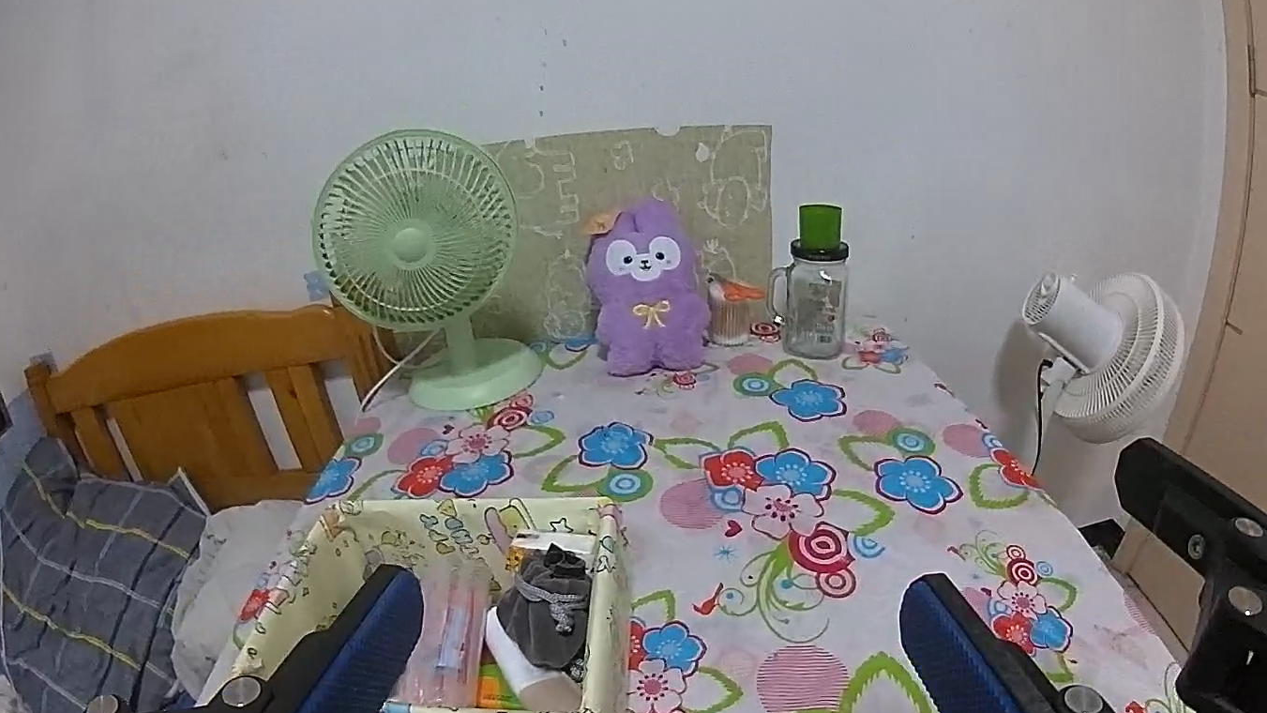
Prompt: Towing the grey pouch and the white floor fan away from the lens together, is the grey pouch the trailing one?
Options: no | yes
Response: yes

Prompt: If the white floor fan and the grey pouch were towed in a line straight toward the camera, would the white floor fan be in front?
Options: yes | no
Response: no

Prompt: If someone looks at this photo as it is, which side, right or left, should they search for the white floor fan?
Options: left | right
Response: right

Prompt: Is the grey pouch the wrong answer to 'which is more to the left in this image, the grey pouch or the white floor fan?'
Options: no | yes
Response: no

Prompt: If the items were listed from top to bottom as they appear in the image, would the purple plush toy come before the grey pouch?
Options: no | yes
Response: yes

